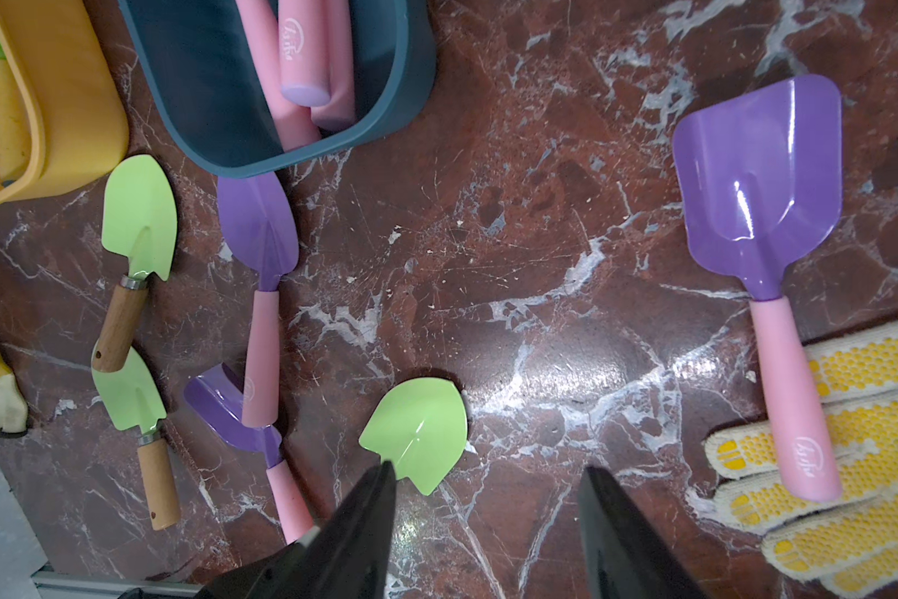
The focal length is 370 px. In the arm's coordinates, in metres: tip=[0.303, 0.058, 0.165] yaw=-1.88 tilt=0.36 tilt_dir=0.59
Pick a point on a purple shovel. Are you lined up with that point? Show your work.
Purple shovel: pixel (756, 149)
Spot straight below the gripper: (556, 292)
Error right in the image ≈ 0.096 m
Error up in the image ≈ 0.082 m
Image right, in the arm's axes = (cos(yaw), sin(yaw)) = (cos(-1.88), sin(-1.88)) = (-0.304, -0.953)
Image up, in the arm's axes = (-sin(yaw), cos(yaw)) = (0.953, -0.304)
Move = error right × image right + error up × image up = 0.096 × (-0.304, -0.953) + 0.082 × (0.953, -0.304) = (0.049, -0.116) m
Goal = tip + move = (0.303, 0.058) + (0.049, -0.116) = (0.352, -0.058) m
Length of the move = √(0.049² + (-0.116)²) = 0.126 m
Lined up (within 0.02 m)? 0.126 ≥ 0.02, so no
